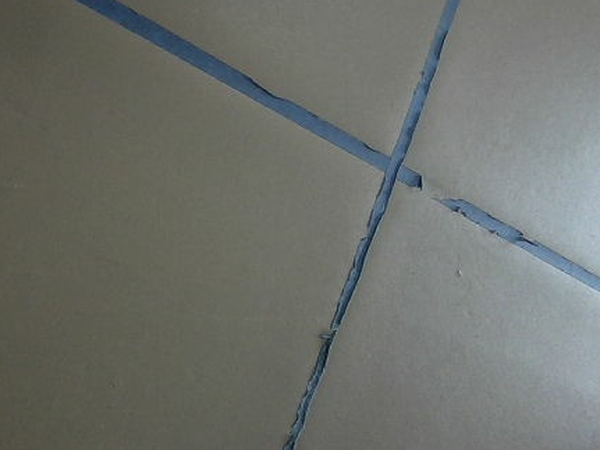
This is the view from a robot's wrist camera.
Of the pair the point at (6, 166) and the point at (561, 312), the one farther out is the point at (561, 312).
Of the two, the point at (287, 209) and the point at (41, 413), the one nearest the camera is the point at (41, 413).
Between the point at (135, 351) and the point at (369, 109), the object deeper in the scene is the point at (369, 109).
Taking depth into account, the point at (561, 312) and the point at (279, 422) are 10 inches apart.
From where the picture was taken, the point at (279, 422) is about 15 inches away.
